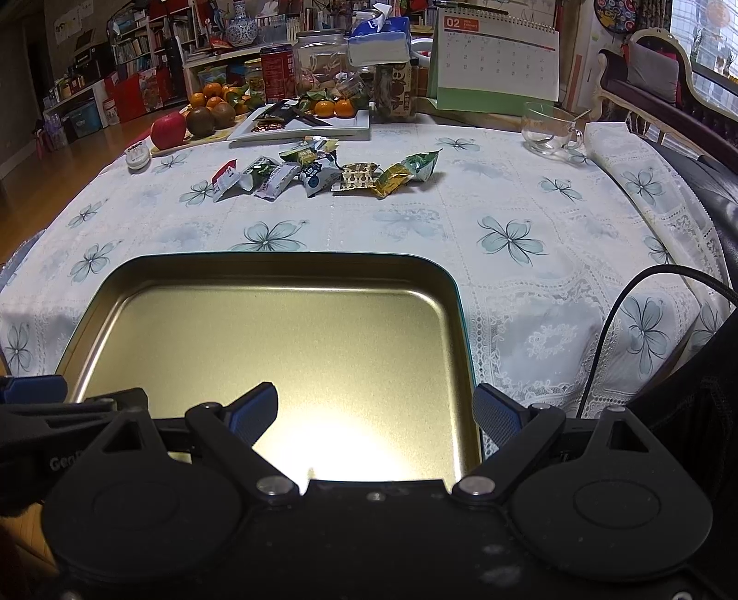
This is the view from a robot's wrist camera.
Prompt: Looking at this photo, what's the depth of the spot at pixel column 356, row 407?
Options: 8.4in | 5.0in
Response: 8.4in

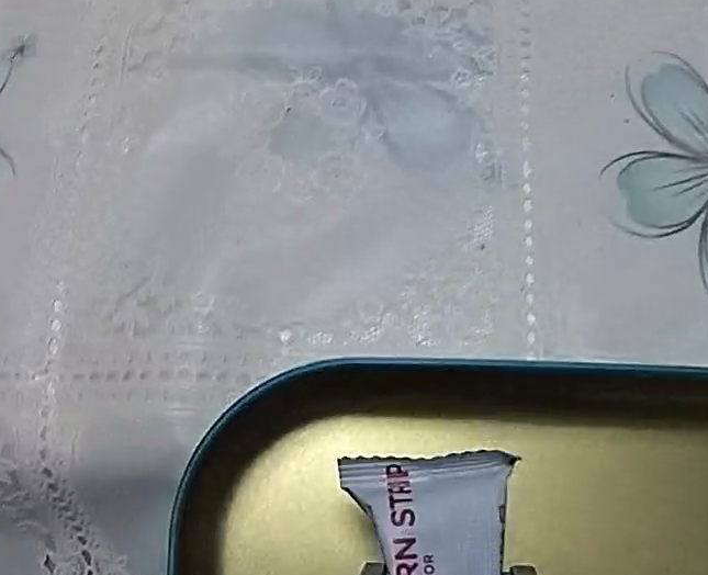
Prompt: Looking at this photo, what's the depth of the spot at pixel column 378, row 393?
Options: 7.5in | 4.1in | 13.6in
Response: 7.5in

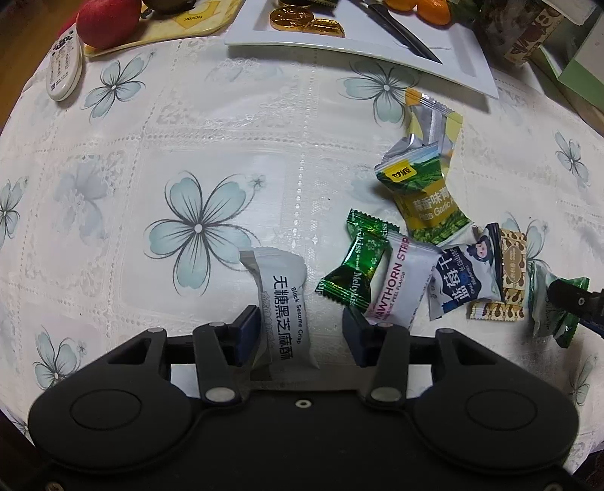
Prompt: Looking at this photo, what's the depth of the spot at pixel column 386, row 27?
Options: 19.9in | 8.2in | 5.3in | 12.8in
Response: 8.2in

